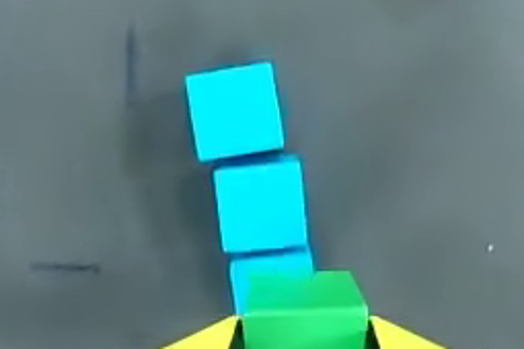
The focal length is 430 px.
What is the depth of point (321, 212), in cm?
18.0
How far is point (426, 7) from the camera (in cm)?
17.6
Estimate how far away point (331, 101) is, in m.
0.176
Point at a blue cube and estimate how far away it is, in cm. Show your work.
Pixel: (231, 99)
Edge pixels: (227, 68), (242, 155)
Size in pixels = √((242 − 227)² + (155 − 68)²) = 88 px
True size ≈ 3.0 cm
Depth = focal length × true size / size in pixels = 430 × 3.0 / 88 = 14.7 cm
